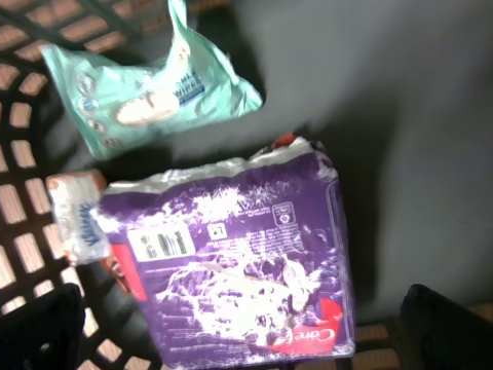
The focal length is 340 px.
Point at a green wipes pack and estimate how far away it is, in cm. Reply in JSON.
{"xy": [131, 104], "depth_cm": 20.4}
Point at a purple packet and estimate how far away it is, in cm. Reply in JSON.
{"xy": [225, 230], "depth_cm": 16.7}
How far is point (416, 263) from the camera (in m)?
0.228
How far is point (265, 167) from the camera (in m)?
0.170
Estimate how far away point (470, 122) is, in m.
0.209
